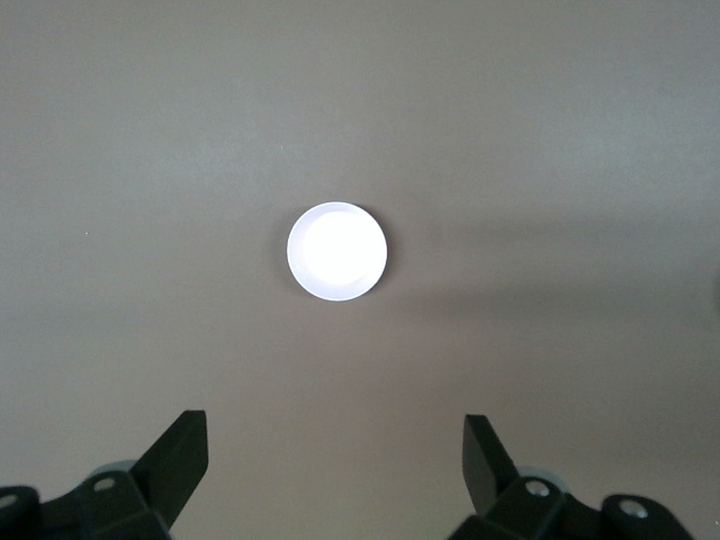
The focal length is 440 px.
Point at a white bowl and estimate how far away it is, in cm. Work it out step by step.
Pixel: (335, 242)
Edges: (302, 216), (372, 286)
Apparent size = sqrt((372 - 302)^2 + (286 - 216)^2) = 99 px
Physical size: about 12.1 cm
Depth = focal length * physical size / apparent size = 440 * 12.1 / 99 = 53.8 cm
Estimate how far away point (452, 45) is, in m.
0.52
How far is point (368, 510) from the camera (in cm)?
63.5
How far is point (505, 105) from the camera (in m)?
0.53
